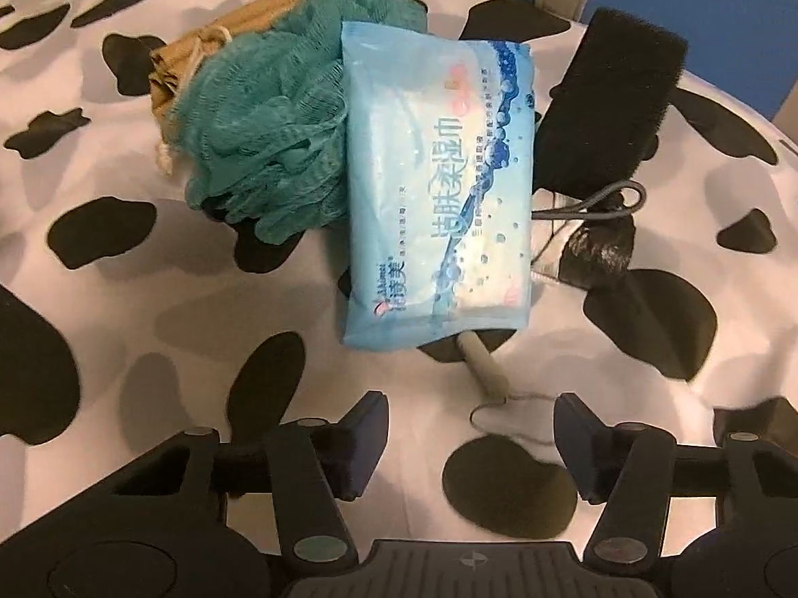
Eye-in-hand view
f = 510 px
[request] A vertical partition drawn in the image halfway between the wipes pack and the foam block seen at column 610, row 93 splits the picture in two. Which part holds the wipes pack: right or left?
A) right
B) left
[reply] B)
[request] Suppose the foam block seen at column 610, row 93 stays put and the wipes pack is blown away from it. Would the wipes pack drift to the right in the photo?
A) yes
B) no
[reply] B)
